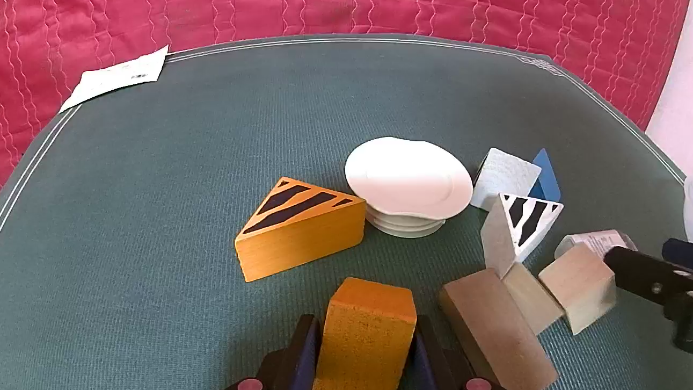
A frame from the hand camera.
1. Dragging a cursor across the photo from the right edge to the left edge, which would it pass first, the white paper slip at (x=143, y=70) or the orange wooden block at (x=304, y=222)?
the orange wooden block
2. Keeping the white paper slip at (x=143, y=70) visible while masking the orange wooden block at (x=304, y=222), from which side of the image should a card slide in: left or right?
right
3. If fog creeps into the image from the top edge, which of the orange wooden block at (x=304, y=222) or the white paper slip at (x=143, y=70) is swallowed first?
the white paper slip
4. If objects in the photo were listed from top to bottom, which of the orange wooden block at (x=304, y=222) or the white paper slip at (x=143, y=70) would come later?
the orange wooden block
